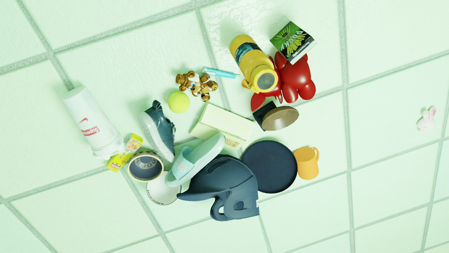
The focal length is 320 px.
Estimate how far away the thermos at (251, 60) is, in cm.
84.3
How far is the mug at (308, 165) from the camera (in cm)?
118.9
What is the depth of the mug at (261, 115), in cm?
102.4
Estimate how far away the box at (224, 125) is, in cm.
105.5
